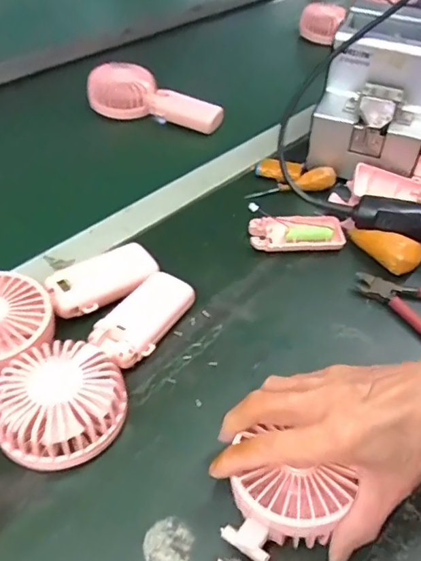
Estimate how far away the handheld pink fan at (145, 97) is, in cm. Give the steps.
Opposite edges: (86, 86), (223, 109)
True size ≈ 18.8 cm
Size in the image = √((223 - 86)² + (109 - 86)²) = 139 px
Focal length ≈ 500 px
Depth = focal length × true size / size in the image = 500 × 18.8 / 139 = 67.6 cm
